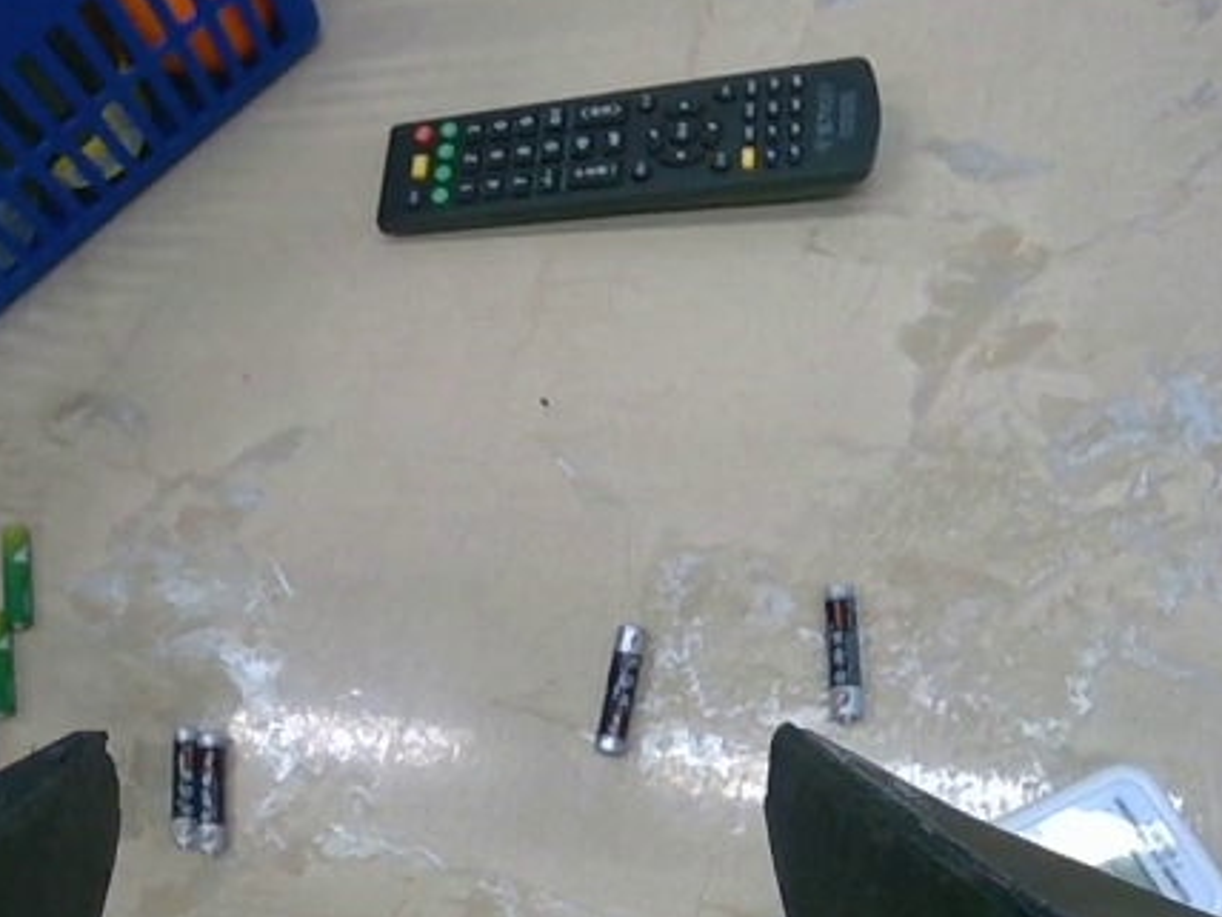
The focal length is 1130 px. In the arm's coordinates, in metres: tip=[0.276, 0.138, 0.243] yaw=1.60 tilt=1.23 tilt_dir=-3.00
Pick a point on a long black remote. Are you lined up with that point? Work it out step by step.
Long black remote: pixel (789, 132)
Spot straight below the gripper: (667, 904)
Offset right in the picture ≈ 0.063 m
Offset up in the picture ≈ 0.254 m
Picture right, in the arm's axes = (cos(yaw), sin(yaw)) = (cos(1.60), sin(1.60)) = (-0.029, 1.000)
Picture up, in the arm's axes = (-sin(yaw), cos(yaw)) = (-1.000, -0.029)
Move = offset right × picture right + offset up × picture up = 0.063 × (-0.029, 1.000) + 0.254 × (-1.000, -0.029) = (-0.256, 0.056) m
Target = tip + move = (0.276, 0.138) + (-0.256, 0.056) = (0.020, 0.194) m
Distance to move = √((-0.256)² + 0.056²) = 0.262 m
Lined up (within 0.02 m)? 0.262 ≥ 0.02, so no
